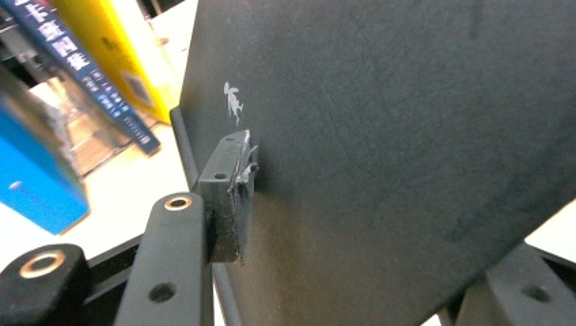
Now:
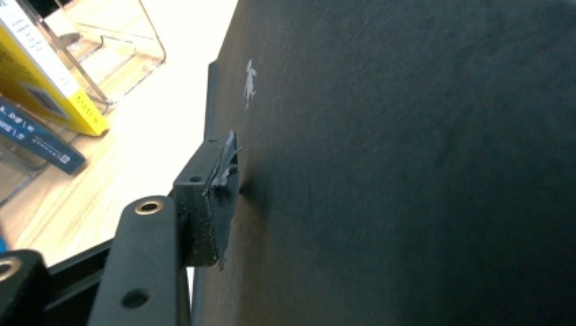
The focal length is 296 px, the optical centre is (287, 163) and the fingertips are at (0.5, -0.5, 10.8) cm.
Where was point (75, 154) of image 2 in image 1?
[153, 136]
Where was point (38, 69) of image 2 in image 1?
[139, 60]
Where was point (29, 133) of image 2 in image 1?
[123, 112]
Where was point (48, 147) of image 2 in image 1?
[135, 126]
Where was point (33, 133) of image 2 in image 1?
[126, 113]
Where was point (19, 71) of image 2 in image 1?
[124, 60]
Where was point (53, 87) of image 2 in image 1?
[147, 77]
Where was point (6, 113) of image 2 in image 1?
[110, 92]
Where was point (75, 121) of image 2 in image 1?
[157, 109]
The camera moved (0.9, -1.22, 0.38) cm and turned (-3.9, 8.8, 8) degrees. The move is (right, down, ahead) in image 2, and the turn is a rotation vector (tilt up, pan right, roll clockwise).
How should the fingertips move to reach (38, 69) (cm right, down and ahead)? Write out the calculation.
Match in image 1: (139, 60)
Lens distortion: small, but the parallax is too slight for a reliable depth
Depth ~ 19.3 cm
Right of the camera ~ -16.4 cm
Down from the camera ~ -6.2 cm
Offset = (right, down, depth) - fingertips = (-16.4, -6.2, 19.3) - (0.5, -0.5, 10.8) = (-16.9, -5.7, 8.5) cm
Between the fingers? no
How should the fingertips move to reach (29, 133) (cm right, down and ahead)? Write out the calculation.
Match in image 1: (123, 112)
Lens distortion: small
Without the rotation = (123, 112) rotated by (3.9, -8.8, -8) degrees = (47, 114)
Parallax in y = 114 - 133 = -19 px
Pixels from centre = 114 - 163 = -49 px
Depth = (focal length * move down - pixels from centre * move ahead) / parallax = (296 * (-1.22) - (-49) * 0.38) / (-19) = (-361.12 - (-18.62)) / (-19) = -342.5 / (-19) = 18.0 cm
Right of the camera ~ -15.9 cm
Down from the camera ~ -1.8 cm
Offset = (right, down, depth) - fingertips = (-15.9, -1.8, 18.0) - (0.5, -0.5, 10.8) = (-16.4, -1.3, 7.2) cm
Between the fingers? no
